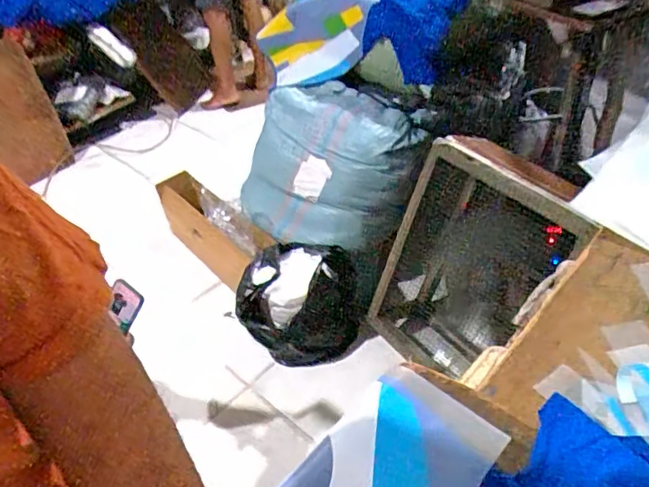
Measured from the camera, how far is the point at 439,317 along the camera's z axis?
1.568 metres

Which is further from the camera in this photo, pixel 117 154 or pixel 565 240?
pixel 117 154

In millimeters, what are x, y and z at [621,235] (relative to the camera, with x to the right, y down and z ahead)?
(422, -12, 740)

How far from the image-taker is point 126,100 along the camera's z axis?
2633 mm

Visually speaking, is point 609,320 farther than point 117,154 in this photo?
No

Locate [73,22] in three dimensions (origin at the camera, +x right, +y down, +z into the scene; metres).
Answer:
(-1.177, -1.038, 2.470)

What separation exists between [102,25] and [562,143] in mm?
2109

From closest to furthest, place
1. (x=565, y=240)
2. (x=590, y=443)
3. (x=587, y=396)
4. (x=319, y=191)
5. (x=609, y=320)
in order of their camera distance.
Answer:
(x=590, y=443) → (x=587, y=396) → (x=609, y=320) → (x=565, y=240) → (x=319, y=191)

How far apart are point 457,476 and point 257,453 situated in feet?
3.502

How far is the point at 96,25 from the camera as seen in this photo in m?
2.448

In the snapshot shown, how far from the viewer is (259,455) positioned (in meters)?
1.450

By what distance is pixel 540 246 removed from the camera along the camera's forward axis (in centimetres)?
131.4

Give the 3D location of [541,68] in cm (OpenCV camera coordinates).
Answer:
(75.5, -60.7, 180.8)

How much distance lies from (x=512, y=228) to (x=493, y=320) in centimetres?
30.2

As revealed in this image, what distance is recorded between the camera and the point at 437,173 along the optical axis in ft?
4.387

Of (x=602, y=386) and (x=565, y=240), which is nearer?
(x=602, y=386)

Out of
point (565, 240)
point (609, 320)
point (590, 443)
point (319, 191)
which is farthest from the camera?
point (319, 191)

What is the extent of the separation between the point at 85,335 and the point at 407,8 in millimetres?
1379

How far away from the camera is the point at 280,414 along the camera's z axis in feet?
4.838

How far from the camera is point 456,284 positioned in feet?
4.957

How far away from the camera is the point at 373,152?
142.5 centimetres

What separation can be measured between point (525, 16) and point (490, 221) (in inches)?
26.71

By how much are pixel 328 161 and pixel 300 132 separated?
0.125 metres
